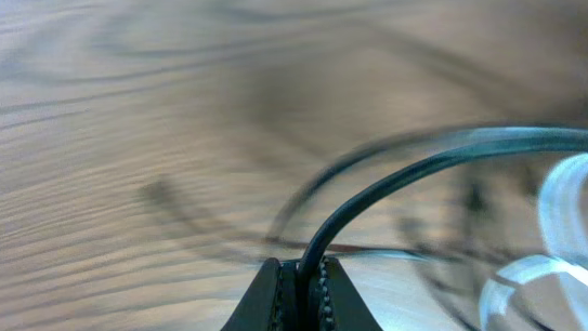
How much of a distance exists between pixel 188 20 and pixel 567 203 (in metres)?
0.353

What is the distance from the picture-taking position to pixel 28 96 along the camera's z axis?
1.028 ft

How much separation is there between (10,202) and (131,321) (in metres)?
0.145

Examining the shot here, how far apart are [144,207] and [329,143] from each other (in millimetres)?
159

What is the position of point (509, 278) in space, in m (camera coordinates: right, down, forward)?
(0.162, 0.085, 0.261)

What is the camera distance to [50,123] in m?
0.307

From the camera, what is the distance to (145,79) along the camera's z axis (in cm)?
30.9

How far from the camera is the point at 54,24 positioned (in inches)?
12.79

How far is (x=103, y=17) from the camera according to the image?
32.3cm

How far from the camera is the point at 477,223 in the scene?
0.270 metres

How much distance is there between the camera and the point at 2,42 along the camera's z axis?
0.325 m

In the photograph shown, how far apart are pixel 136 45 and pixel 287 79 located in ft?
0.462

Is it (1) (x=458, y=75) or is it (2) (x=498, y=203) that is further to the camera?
(1) (x=458, y=75)

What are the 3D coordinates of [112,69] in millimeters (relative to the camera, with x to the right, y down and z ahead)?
(-162, -86, 313)

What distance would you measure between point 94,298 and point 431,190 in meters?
0.277

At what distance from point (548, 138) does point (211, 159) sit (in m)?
0.276

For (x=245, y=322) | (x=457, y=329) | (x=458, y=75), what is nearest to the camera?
(x=245, y=322)

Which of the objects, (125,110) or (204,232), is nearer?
(204,232)

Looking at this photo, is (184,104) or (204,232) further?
(184,104)

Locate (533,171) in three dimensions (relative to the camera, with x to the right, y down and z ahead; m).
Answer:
(0.191, 0.005, 0.273)

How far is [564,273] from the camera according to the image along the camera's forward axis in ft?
0.851

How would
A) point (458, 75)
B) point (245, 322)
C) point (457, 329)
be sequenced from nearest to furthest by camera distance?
1. point (245, 322)
2. point (457, 329)
3. point (458, 75)

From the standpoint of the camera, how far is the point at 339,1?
12.24 inches
